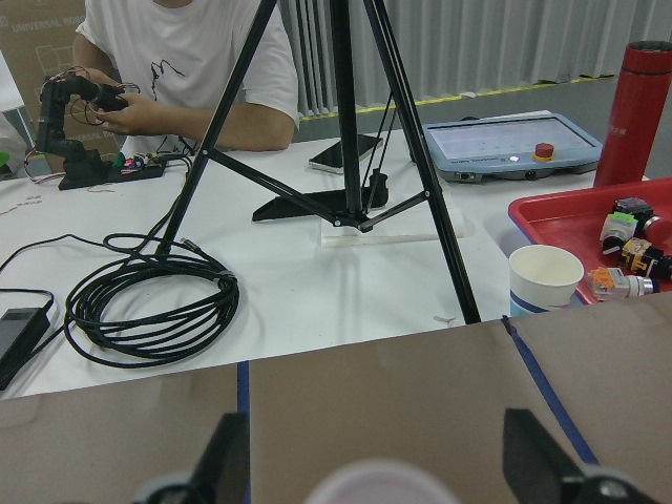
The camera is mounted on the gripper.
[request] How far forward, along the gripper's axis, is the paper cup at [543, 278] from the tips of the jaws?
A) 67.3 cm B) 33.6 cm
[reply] B
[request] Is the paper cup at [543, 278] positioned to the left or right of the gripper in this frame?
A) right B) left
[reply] A
